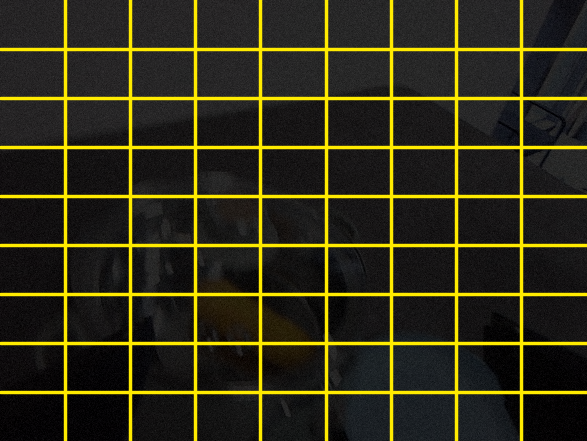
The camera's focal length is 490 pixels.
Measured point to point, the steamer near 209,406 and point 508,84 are 154.0 cm apart.
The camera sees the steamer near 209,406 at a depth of 34.0 cm.
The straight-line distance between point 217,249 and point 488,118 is 148.2 cm.
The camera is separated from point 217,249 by 39.0 cm.
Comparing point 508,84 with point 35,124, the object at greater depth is point 508,84.
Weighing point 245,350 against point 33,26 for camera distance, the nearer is point 245,350.
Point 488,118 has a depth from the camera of 163.6 cm.
